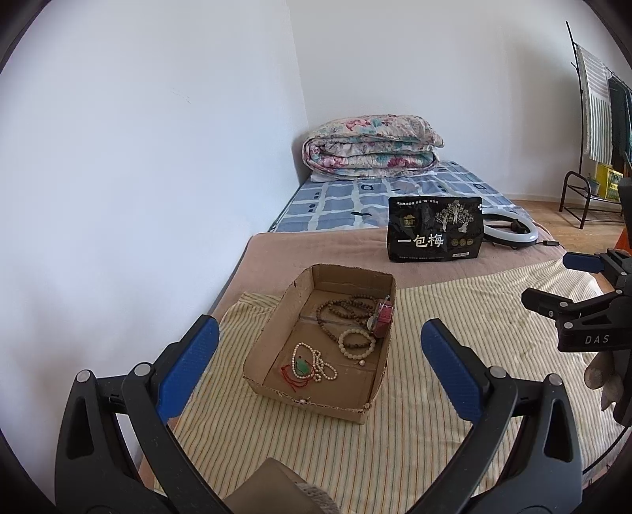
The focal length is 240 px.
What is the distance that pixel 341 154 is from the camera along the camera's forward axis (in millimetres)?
1163

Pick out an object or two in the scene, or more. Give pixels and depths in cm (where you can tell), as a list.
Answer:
- long brown bead strand [344,312]
- striped cloth [435,415]: 23.7 cm
- brown blanket [316,249]: 63.7 cm
- blue checked sheet [336,202]: 96.3 cm
- pale bead bracelet [356,344]
- green pendant [303,367]: 32.9 cm

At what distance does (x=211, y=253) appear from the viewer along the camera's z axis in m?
0.520

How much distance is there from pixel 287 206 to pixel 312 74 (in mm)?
1052

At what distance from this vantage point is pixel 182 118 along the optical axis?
15.36 inches

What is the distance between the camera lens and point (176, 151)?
0.388 meters

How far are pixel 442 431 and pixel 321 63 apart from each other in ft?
6.061

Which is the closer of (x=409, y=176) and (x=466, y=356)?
(x=466, y=356)

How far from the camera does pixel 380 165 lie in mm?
1168

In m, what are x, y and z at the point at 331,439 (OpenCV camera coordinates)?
(0.018, 0.241, 0.240)

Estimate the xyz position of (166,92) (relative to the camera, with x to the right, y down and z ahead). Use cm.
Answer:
(-28.8, -29.9, 32.4)

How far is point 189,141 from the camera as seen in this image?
425 mm

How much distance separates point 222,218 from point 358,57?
1475mm

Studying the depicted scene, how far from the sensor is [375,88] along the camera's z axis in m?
1.348

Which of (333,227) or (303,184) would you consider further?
(303,184)

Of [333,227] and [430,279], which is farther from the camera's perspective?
[333,227]

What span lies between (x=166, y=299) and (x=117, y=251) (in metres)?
0.135

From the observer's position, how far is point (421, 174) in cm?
117.8
